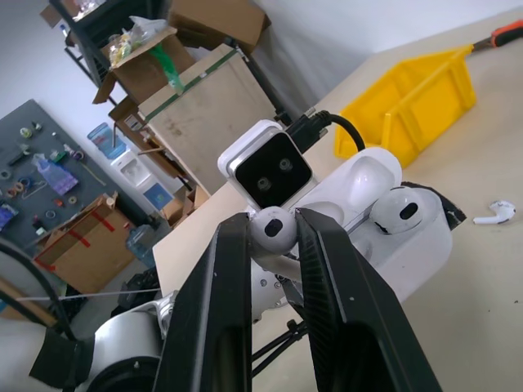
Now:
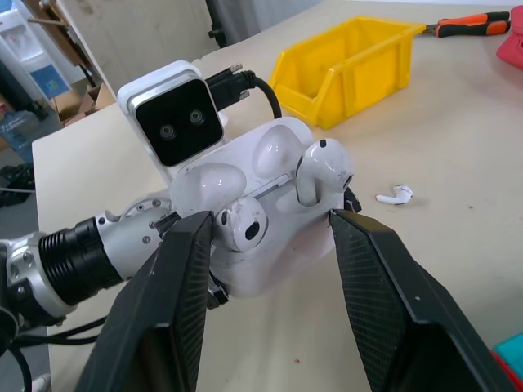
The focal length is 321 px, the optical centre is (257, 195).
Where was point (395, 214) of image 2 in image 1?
[501, 233]
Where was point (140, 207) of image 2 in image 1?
hidden
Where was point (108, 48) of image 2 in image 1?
[196, 156]
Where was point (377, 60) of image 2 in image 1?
[433, 91]
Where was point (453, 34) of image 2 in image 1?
[512, 39]
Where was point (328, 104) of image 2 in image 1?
[395, 145]
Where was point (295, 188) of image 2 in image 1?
moved
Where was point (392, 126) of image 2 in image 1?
[471, 147]
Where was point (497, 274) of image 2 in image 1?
out of view
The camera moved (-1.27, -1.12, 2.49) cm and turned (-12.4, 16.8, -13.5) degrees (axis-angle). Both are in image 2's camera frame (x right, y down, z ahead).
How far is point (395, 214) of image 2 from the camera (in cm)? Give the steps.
Same point in image 1: (501, 233)
Lens distortion: small
Without the rotation = (501, 233) rotated by (12.4, -16.8, 13.5) degrees = (370, 200)
Shift in x = 370 − 395 = -25 px
Pixels from centre = 370 − 257 = 113 px
Depth = (focal length × move right − pixels from centre × move ahead) ÷ shift = (321 × (-1.27) − 113 × 2.49) ÷ (-25) = (-407.67 − 281.37) ÷ (-25) = -689.04 ÷ (-25) = 27.6 cm
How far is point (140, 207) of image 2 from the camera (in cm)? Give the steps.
Same point in image 1: hidden, so can't triangulate
Depth by eye ≈ 20.6 cm
